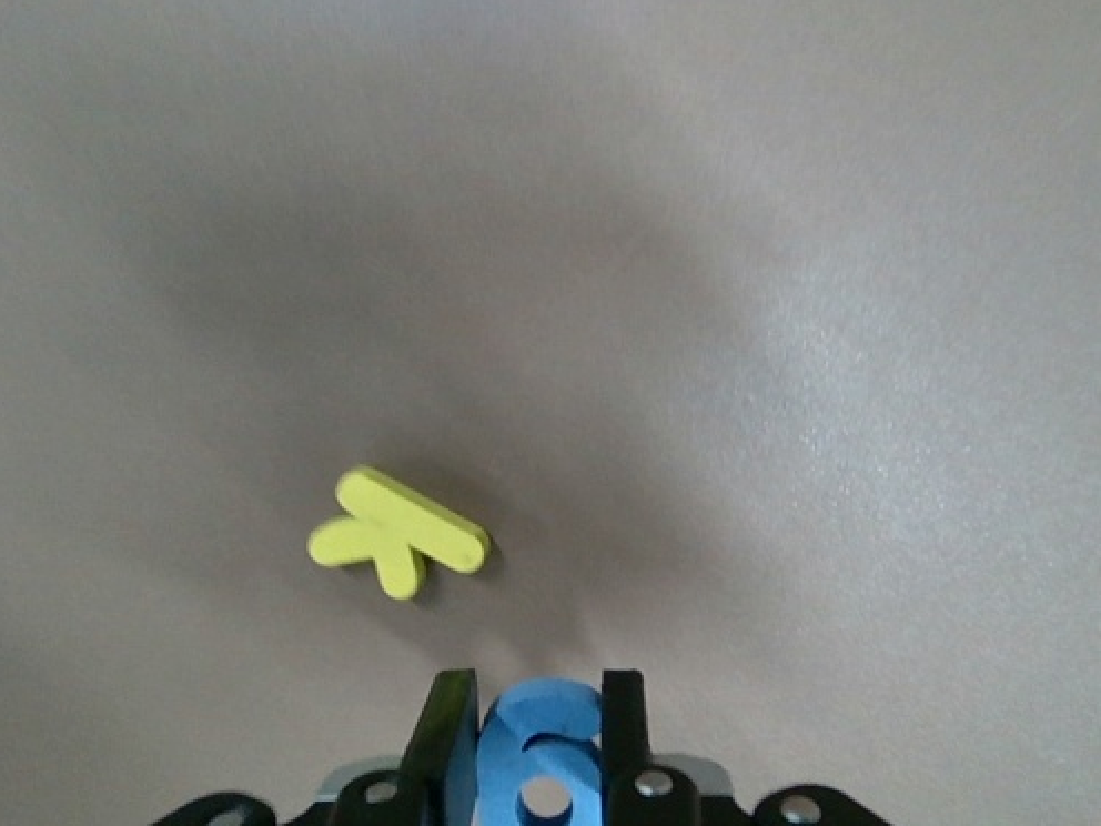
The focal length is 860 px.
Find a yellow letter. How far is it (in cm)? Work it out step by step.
Position in the image: (398, 531)
Opposite edges: (379, 581), (426, 495)
Size in the image = √((426 − 379)² + (581 − 495)²) = 98 px
Actual size ≈ 2.1 cm
Distance from the camera = focal length × actual size ÷ size in the image = 860 × 2.1 ÷ 98 = 18.4 cm
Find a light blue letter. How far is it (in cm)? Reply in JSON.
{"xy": [544, 773], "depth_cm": 14.3}
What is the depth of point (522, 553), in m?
0.18
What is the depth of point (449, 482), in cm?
18.4
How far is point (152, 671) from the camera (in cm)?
19.3
